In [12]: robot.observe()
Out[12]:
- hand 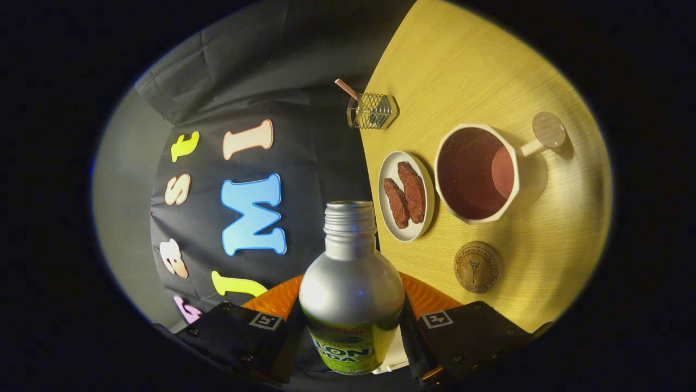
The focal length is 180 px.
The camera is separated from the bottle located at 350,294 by 8.0 centimeters.
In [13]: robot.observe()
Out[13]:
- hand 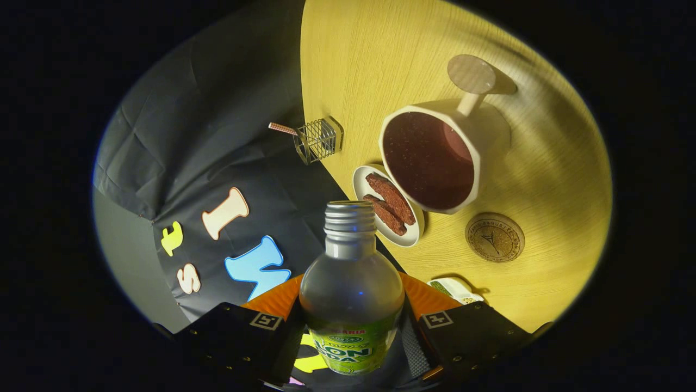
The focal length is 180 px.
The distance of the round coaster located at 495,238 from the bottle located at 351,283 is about 19.0 centimeters.
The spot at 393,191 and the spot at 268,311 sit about 25.5 centimeters from each other.
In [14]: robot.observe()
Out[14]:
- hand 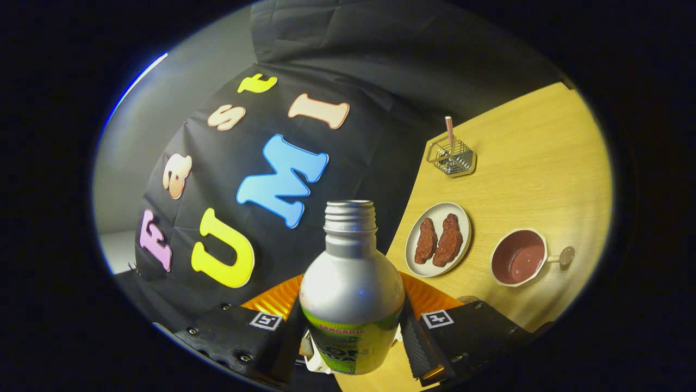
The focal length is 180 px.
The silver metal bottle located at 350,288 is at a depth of 8.1 centimeters.
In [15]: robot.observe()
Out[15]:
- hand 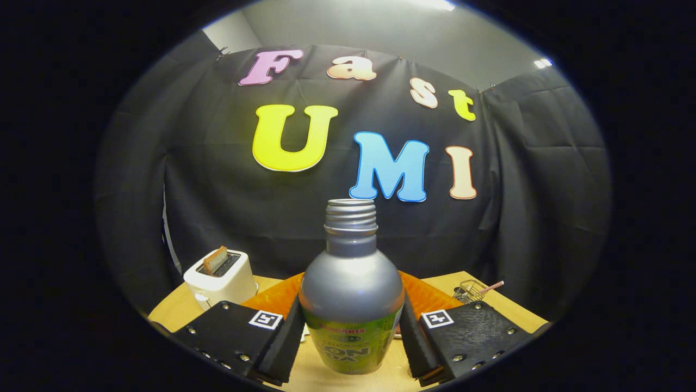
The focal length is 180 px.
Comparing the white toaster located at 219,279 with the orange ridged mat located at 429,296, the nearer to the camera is the orange ridged mat.
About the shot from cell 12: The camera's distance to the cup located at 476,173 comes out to 14.7 centimeters.
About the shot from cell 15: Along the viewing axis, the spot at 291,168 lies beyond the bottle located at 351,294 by 47.9 centimeters.
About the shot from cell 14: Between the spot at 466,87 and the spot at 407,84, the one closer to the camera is the spot at 466,87.
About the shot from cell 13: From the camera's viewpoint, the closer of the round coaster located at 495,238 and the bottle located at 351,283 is the bottle.
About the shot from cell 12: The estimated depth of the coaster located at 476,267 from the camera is 17.8 centimeters.
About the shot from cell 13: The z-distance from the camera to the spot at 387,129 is 11.8 centimeters.
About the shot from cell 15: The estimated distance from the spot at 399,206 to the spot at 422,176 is 17.7 centimeters.
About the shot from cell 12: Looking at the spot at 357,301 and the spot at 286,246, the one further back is the spot at 286,246.
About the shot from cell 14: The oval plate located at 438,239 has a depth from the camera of 35.9 centimeters.
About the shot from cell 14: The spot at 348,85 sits 74.0 centimeters from the camera.
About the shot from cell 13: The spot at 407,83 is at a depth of 16.6 centimeters.
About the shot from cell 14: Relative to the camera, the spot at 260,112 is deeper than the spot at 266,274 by 10.9 centimeters.
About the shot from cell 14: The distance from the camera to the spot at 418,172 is 67.3 centimeters.
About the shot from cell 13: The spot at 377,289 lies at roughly 8.4 centimeters from the camera.
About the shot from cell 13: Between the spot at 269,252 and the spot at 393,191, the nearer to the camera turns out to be the spot at 393,191.
